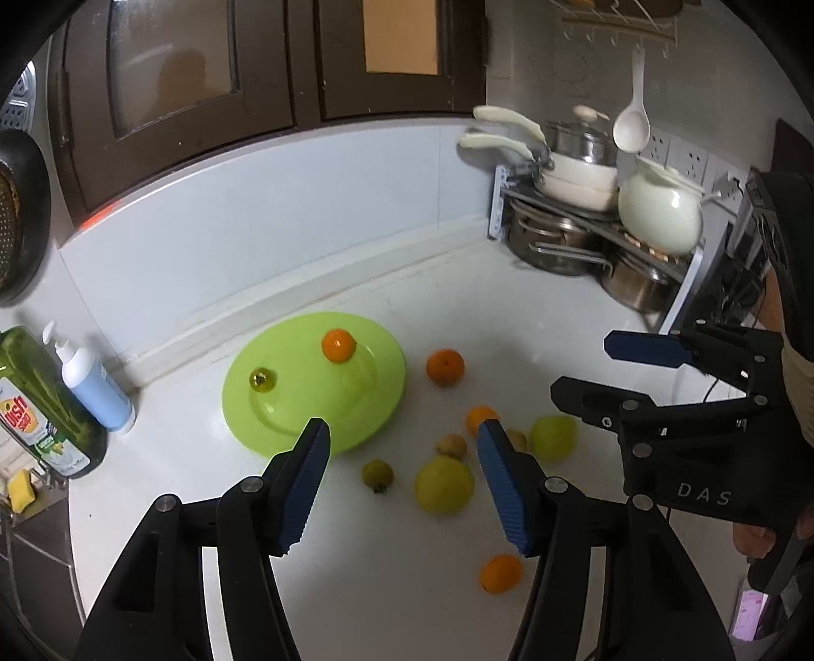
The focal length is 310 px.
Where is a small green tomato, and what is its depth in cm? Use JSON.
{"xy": [378, 474], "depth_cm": 25.7}
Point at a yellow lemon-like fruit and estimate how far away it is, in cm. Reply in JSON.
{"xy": [443, 482], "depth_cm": 22.9}
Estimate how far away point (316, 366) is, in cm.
37.3
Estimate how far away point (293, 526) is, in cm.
7.1
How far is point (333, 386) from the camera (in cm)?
35.0
